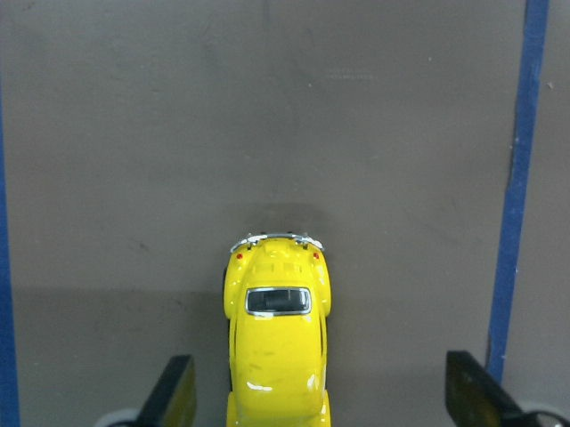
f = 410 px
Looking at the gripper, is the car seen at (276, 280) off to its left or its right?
Left
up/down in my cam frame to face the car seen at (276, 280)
Up
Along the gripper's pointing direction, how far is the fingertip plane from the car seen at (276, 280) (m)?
Roughly 0.012 meters
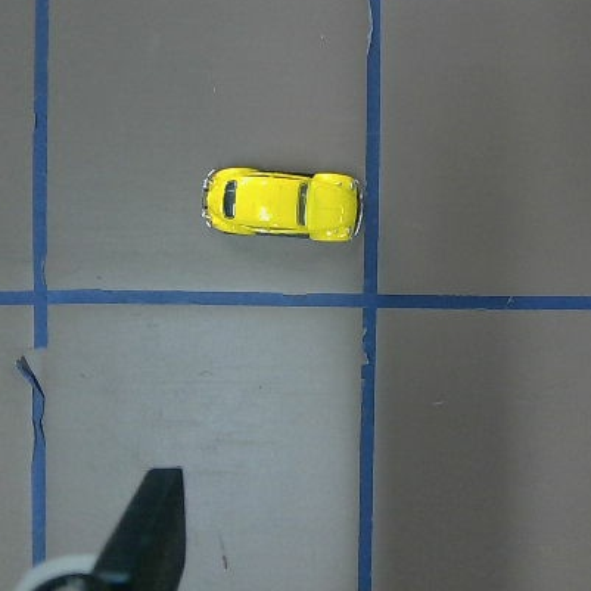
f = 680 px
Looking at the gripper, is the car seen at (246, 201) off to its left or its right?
Left
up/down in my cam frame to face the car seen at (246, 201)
Up
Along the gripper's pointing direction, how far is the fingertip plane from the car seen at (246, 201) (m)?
Roughly 0.315 meters
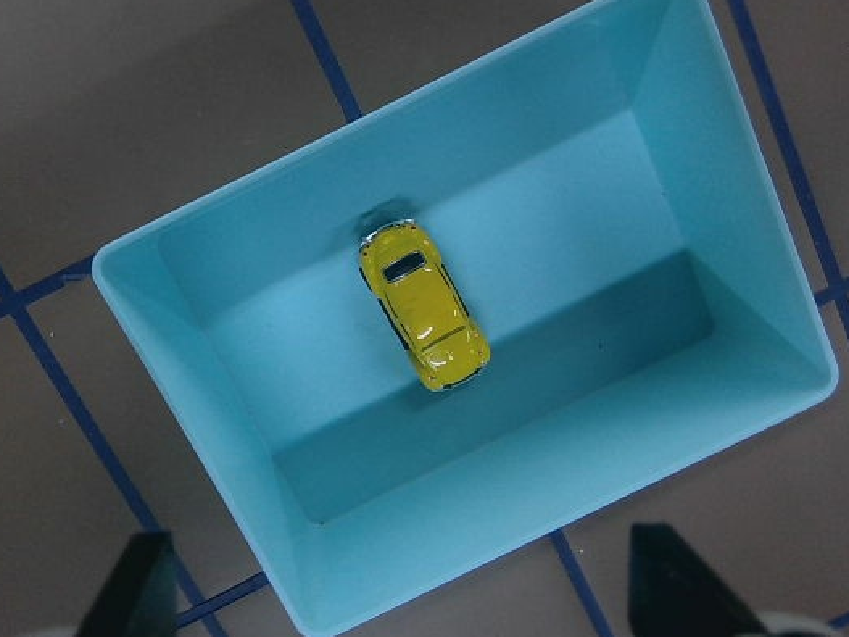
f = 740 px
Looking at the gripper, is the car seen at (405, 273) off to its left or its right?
Right
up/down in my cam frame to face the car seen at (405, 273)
Up
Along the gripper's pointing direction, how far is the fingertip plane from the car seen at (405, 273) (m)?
Roughly 0.287 meters
